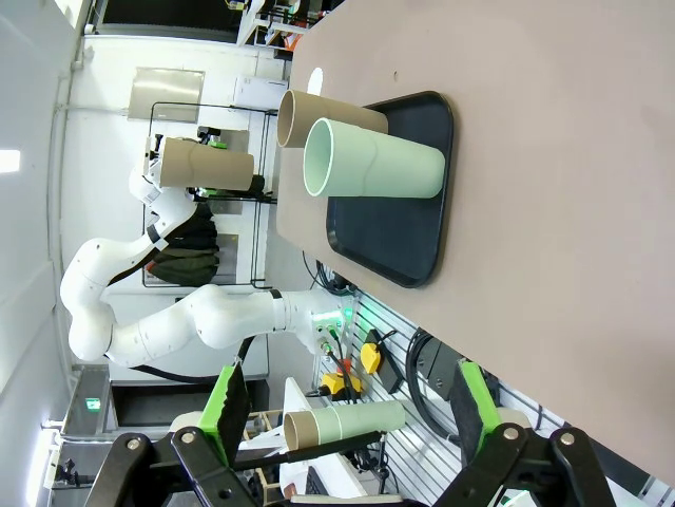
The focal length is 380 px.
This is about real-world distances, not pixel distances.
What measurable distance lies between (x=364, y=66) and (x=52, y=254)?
4.317 m

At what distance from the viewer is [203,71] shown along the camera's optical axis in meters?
3.728

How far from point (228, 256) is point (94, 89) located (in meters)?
2.560

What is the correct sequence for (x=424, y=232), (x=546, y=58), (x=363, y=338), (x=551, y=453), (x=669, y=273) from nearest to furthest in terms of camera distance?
1. (x=551, y=453)
2. (x=669, y=273)
3. (x=546, y=58)
4. (x=424, y=232)
5. (x=363, y=338)

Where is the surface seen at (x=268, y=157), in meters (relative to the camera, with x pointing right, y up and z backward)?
(-0.809, 1.236, -4.221)

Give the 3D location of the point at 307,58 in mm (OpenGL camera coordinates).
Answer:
(-84, 550, -912)

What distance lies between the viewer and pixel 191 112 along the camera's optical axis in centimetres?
379.7

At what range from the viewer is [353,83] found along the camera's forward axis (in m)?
0.679

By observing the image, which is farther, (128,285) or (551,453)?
(128,285)

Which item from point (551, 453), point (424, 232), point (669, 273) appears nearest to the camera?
point (551, 453)

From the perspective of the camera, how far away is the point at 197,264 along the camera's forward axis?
395.8cm

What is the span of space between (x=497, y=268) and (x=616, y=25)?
27.8 centimetres

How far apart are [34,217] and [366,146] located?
3973 millimetres

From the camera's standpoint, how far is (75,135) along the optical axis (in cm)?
338.0

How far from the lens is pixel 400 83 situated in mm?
536

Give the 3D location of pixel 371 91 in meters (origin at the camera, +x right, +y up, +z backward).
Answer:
(0.057, 0.303, -0.617)

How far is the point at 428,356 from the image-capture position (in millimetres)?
693

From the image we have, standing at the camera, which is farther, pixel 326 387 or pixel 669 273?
pixel 326 387

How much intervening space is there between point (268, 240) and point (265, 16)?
100.93 inches

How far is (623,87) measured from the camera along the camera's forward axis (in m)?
0.231

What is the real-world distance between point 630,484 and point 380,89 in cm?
68.8

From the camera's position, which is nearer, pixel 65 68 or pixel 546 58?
pixel 546 58

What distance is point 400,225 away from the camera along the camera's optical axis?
21.42 inches
